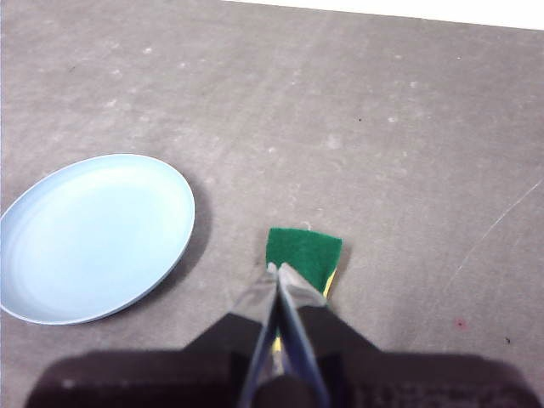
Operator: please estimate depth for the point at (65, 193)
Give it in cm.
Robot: 42.2
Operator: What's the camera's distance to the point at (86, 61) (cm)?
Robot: 62.7
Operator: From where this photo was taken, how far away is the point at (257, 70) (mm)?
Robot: 583
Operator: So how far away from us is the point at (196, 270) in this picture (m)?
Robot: 0.370
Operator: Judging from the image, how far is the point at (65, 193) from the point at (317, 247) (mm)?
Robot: 286
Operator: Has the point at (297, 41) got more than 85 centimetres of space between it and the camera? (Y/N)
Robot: N
